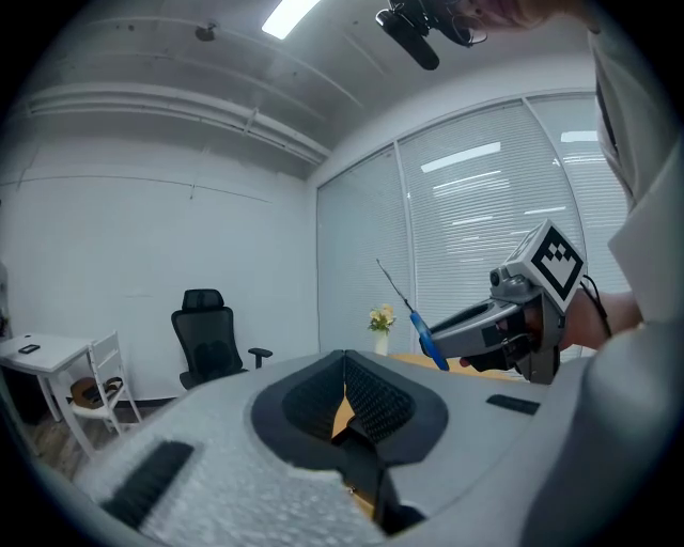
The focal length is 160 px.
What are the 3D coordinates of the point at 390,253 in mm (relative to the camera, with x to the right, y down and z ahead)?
(385, -151, 1235)

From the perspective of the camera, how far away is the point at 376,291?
4.322 feet

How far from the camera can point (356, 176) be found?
1.494 meters

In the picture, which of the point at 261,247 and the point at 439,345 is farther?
the point at 261,247

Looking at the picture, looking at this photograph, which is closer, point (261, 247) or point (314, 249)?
point (261, 247)

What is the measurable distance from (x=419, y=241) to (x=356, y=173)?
3.245 feet

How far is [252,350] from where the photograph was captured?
3.741 feet

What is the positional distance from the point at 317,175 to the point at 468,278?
2.042m

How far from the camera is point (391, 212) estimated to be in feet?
4.034

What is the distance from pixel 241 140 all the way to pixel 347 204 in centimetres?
163.2

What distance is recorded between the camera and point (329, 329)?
1707 millimetres

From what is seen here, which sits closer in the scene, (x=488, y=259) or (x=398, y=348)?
(x=488, y=259)

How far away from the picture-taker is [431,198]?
1.003 meters

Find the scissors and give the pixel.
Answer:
[415, 315]

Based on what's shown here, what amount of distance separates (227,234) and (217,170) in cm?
75.8

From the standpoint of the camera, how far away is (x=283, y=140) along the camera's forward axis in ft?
4.728

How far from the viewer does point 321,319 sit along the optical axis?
5.926 feet

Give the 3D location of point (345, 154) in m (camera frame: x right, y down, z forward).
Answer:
(0.045, -1.360, 1.604)
